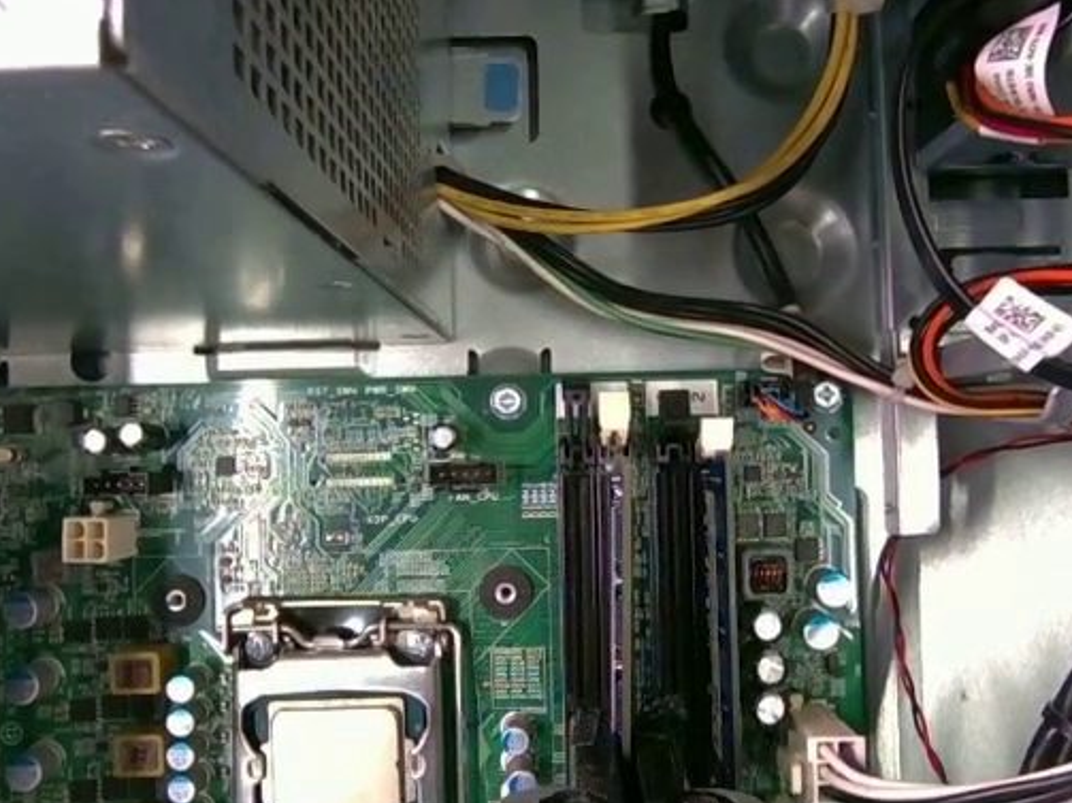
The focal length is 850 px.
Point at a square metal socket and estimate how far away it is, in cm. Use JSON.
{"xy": [329, 767], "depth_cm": 18.4}
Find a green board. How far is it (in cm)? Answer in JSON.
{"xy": [320, 471], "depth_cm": 19.2}
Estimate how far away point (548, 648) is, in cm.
18.9
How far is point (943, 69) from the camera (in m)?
0.156
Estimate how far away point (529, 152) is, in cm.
20.5
